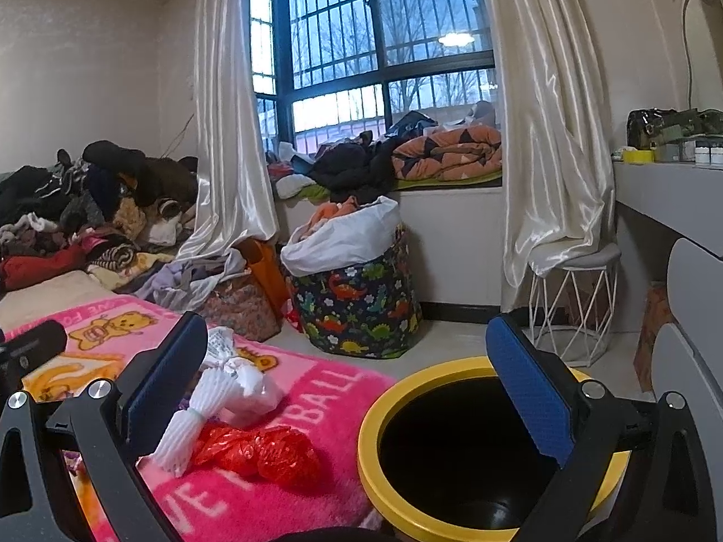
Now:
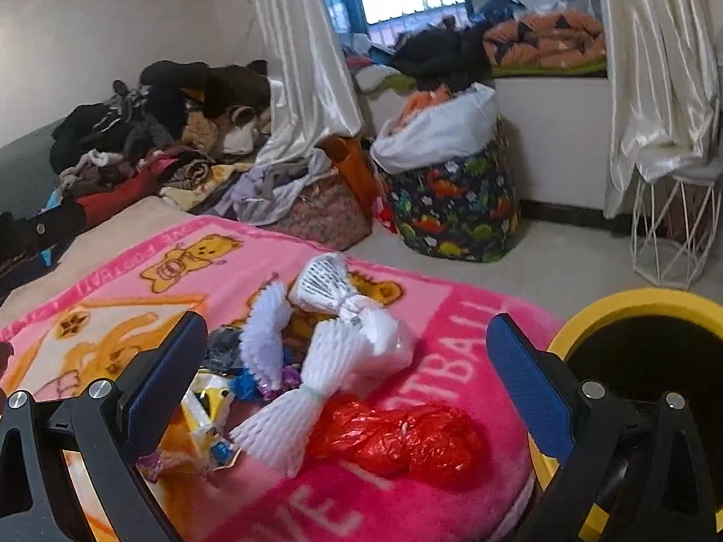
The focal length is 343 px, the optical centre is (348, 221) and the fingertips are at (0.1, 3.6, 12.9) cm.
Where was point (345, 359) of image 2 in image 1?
[220, 394]
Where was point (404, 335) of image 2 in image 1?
[269, 386]
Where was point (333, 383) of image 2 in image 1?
[211, 409]
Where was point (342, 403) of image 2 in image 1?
[218, 426]
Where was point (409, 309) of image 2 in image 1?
[281, 374]
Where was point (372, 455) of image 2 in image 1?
[232, 457]
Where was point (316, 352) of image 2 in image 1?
[200, 388]
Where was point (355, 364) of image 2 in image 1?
[228, 400]
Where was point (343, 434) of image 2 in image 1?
[215, 443]
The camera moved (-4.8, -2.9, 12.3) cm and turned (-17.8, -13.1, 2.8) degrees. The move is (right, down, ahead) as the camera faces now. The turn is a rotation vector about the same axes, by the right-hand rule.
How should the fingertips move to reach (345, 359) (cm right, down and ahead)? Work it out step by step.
Match in image 1: (220, 394)
Lens distortion: too large to triangulate
Estimated depth: about 25.4 cm
Right of the camera: about -0.2 cm
Down from the camera: about 10.8 cm
From the fingertips = (right, down, depth) - fingertips = (-0.2, 10.8, 25.4) - (0.1, 3.6, 12.9) = (-0.3, 7.2, 12.5) cm
Would the fingertips close on that exact spot? no
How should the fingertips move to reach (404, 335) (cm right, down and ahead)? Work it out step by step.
Match in image 1: (269, 386)
Lens distortion: too large to triangulate
Estimated depth: about 29.7 cm
Right of the camera: about 5.1 cm
Down from the camera: about 10.4 cm
From the fingertips = (right, down, depth) - fingertips = (5.1, 10.4, 29.7) - (0.1, 3.6, 12.9) = (5.0, 6.8, 16.8) cm
Would the fingertips close on that exact spot? no
